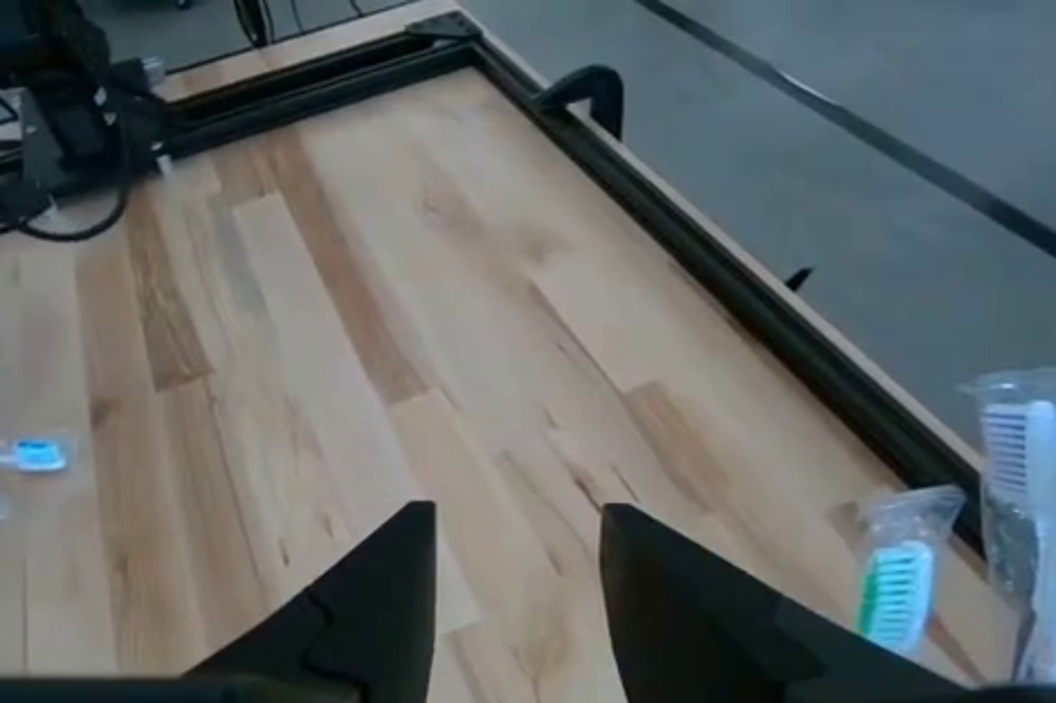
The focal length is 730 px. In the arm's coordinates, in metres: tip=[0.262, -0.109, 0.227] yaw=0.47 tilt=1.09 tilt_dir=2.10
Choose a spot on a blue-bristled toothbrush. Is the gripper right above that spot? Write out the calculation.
Blue-bristled toothbrush: pixel (28, 452)
Where the gripper would land: below the image
Error right in the image ≈ -0.294 m
Error up in the image ≈ 0.212 m
Image right, in the arm's axes = (cos(yaw), sin(yaw)) = (cos(0.47), sin(0.47)) = (0.892, 0.453)
Image up, in the arm's axes = (-sin(yaw), cos(yaw)) = (-0.453, 0.892)
Move = error right · image right + error up · image up = -0.294 · (0.892, 0.453) + 0.212 · (-0.453, 0.892) = (-0.358, 0.056) m
Target = tip + move = (0.262, -0.109) + (-0.358, 0.056) = (-0.096, -0.053) m
Length of the move = √((-0.358)² + 0.056²) = 0.362 m
Lined up (within 0.02 m)? 0.362 ≥ 0.02, so no
